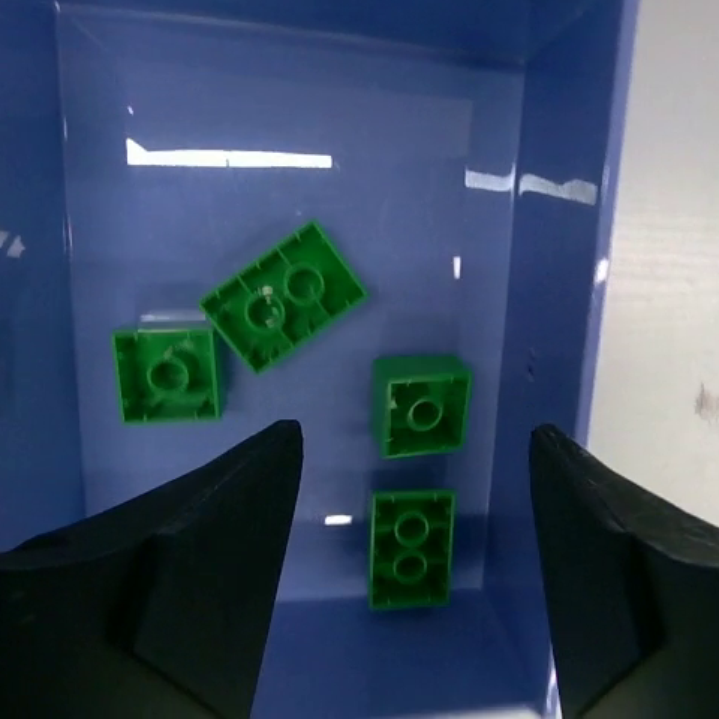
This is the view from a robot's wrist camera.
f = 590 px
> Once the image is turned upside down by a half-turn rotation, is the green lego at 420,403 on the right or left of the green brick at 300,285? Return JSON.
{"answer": "left"}
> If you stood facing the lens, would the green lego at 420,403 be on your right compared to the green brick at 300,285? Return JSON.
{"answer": "no"}
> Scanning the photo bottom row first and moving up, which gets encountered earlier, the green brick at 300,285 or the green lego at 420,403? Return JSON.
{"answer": "the green lego"}
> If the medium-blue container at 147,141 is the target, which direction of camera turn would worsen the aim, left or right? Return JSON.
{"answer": "right"}
